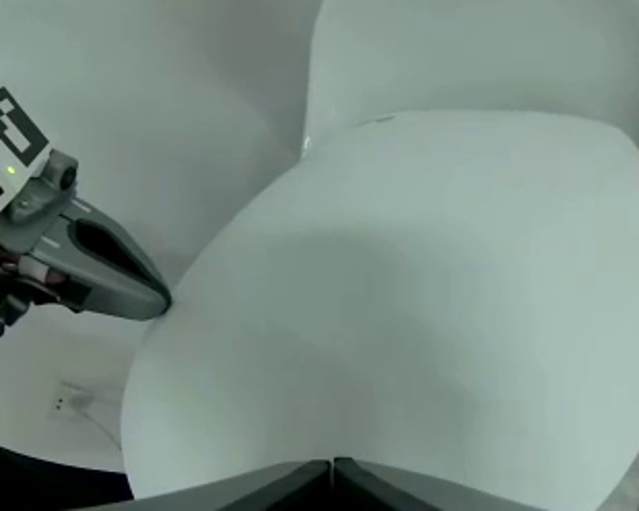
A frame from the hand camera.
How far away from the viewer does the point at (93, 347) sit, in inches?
about 22.5 inches
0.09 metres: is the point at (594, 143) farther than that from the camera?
yes
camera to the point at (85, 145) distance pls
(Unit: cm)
about 55.7 centimetres
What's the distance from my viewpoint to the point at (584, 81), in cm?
about 21.6 centimetres
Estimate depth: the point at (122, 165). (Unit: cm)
about 62.2 centimetres
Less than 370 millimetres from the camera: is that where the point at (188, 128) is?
no
